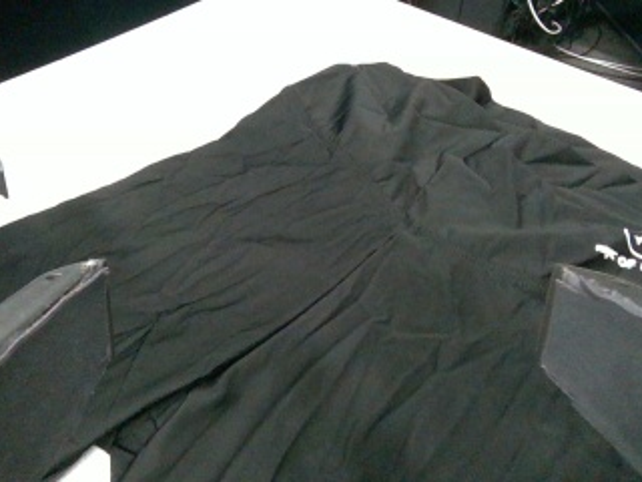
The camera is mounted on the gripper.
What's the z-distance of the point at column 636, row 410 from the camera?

The camera is 0.072 meters from the point at column 636, row 410.

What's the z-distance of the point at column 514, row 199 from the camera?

The camera is 0.271 meters from the point at column 514, row 199.

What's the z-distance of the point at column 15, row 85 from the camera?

The camera is 0.402 meters from the point at column 15, row 85.

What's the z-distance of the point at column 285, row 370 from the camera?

The camera is 0.209 meters from the point at column 285, row 370.

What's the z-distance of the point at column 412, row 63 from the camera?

The camera is 0.384 meters from the point at column 412, row 63.

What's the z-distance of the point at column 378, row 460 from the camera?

The camera is 0.184 meters from the point at column 378, row 460.

